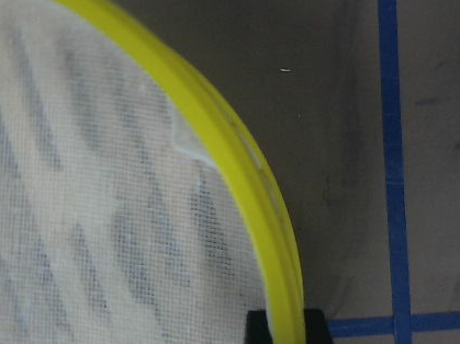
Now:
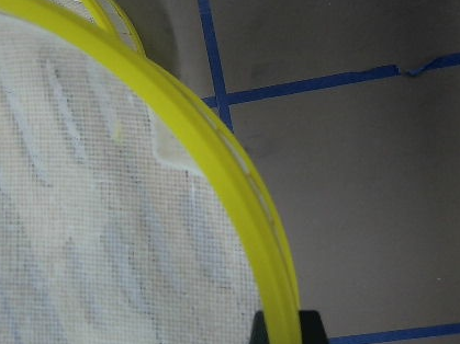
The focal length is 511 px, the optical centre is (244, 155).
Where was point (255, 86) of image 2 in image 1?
[458, 306]
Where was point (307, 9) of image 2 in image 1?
out of view
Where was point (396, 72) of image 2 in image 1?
out of view
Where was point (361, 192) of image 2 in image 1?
out of view
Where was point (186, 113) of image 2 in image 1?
moved
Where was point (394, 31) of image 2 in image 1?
out of view
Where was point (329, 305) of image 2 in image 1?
out of view
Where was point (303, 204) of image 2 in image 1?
out of view
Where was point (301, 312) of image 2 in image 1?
on the gripper
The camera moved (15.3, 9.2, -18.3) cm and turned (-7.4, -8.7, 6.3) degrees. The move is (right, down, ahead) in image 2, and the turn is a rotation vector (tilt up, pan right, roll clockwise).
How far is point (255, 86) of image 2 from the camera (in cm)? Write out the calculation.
In image 1: (458, 306)
Lens distortion: small
With the camera's turn undone = (458, 306) rotated by (7.4, 8.7, -6.3) degrees = (562, 216)
Disparity in x = 562 - 255 = 307 px
Pixels from centre = 562 - 244 = 318 px
Depth = (focal length · move right - pixels from centre · move ahead) / disparity = (511 · 15.3 - 318 · (-18.3)) / 307 = (7818.3 - (-5819.4)) / 307 = 13637.7 / 307 = 44.4 cm
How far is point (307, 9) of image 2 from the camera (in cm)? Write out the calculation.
In image 1: out of view, so can't triangulate
Depth ≈ 43.0 cm
